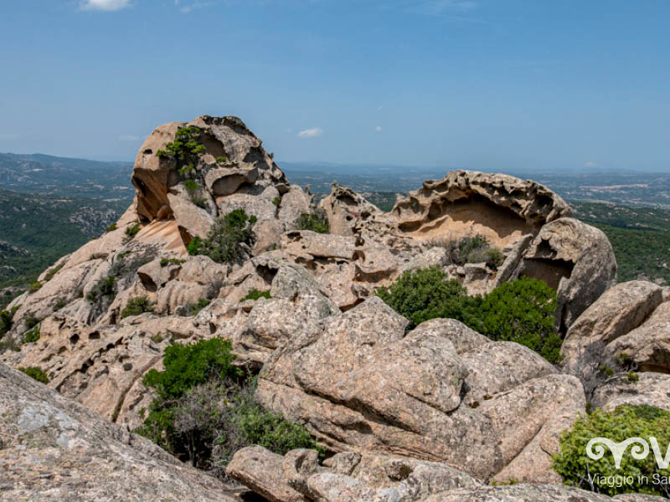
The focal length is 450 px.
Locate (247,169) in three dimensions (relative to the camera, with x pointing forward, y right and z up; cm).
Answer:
(4199, -812, 759)

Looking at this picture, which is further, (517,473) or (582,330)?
(582,330)

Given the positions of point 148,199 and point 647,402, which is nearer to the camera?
point 647,402

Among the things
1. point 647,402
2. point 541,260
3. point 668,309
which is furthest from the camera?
point 541,260

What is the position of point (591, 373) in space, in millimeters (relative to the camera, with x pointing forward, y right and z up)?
(13361, 7790, -3723)

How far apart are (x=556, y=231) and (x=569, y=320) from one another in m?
3.97

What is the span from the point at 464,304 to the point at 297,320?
7704 millimetres

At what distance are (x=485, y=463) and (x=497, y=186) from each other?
1936cm

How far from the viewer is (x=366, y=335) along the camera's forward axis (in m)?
11.5

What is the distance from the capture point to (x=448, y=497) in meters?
6.14

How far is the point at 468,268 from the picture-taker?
71.6 feet

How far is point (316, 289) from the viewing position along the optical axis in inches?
724

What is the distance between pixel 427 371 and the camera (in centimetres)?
953

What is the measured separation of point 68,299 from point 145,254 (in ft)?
21.7

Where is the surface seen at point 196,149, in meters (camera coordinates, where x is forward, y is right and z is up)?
(40.19, -12.26, 9.02)

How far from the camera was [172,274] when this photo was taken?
100 feet

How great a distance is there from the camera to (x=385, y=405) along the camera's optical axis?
941cm

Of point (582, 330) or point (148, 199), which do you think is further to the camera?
point (148, 199)

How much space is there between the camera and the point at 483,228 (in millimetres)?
27207

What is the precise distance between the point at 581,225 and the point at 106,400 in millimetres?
19593

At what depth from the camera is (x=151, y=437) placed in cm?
1182

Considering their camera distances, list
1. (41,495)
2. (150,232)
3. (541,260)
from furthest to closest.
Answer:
(150,232) > (541,260) > (41,495)

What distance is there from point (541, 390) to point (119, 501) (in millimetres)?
9042
